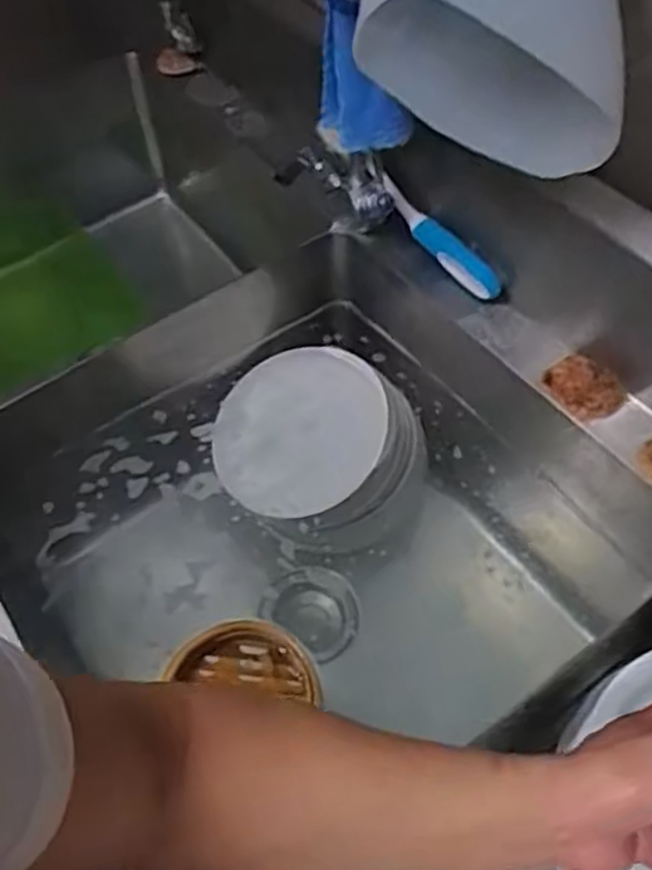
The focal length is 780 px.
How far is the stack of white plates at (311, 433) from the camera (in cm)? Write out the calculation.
Endpoints: (211, 432), (389, 432)
Actual size ~ 20.7 cm
Apparent size = 389 - 211 = 178 px
Distance from the camera = focal length * actual size / apparent size = 780 * 20.7 / 178 = 90.7 cm
